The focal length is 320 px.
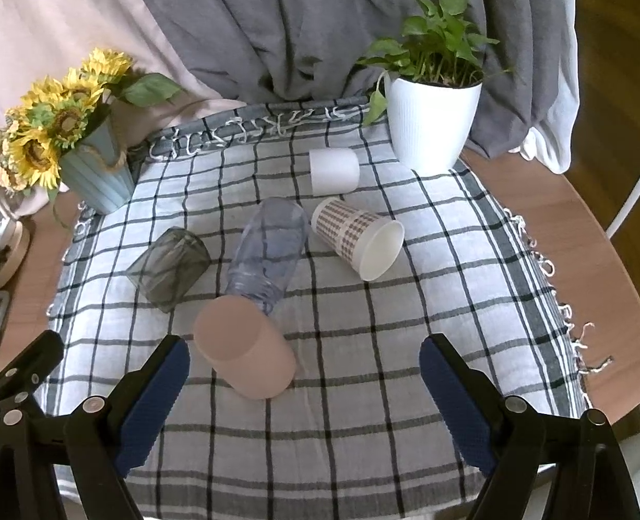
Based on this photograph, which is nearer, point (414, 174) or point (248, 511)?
point (248, 511)

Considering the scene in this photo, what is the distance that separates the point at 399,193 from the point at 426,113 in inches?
4.77

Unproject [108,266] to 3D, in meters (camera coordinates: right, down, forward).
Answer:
(-0.320, 0.013, 0.414)

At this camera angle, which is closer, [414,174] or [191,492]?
[191,492]

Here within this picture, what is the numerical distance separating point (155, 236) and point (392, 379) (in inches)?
15.00

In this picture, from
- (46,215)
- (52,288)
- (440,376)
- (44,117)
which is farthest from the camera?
(46,215)

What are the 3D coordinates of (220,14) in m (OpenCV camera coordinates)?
(-0.143, -0.361, 0.355)

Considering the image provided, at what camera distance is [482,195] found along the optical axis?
16.44 inches

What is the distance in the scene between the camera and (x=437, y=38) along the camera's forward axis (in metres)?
0.301

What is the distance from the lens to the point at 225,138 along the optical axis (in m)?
0.564

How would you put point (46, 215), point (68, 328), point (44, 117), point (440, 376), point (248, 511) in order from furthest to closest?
point (46, 215) > point (68, 328) > point (44, 117) > point (248, 511) > point (440, 376)

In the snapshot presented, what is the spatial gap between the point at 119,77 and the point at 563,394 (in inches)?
28.37

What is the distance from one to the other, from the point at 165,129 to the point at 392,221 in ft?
1.554

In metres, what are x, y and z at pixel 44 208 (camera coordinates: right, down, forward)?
(-0.654, -0.118, 0.550)

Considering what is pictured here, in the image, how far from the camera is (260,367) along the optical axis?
0.244 metres

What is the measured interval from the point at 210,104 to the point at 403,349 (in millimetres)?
546

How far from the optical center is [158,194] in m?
0.497

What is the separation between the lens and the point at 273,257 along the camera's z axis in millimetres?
326

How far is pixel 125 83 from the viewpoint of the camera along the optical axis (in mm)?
395

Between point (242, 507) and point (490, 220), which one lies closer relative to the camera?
point (242, 507)

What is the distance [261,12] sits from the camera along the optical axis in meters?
0.380

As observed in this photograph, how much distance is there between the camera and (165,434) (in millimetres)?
275

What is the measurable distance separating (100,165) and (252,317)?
394 millimetres
